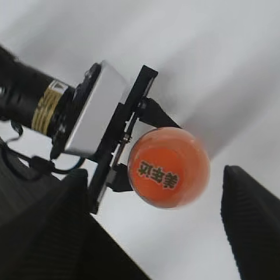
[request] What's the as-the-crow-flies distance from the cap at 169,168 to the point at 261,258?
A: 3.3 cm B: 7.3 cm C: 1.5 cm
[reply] B
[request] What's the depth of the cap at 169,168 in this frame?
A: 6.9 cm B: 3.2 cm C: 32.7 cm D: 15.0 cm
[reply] D
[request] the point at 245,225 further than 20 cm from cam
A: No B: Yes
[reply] A
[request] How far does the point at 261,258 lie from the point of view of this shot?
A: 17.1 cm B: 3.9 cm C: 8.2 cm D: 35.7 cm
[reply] C
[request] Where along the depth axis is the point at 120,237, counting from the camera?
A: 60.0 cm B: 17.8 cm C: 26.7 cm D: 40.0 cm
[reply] D
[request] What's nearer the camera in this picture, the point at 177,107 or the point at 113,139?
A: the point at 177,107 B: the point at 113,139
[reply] B
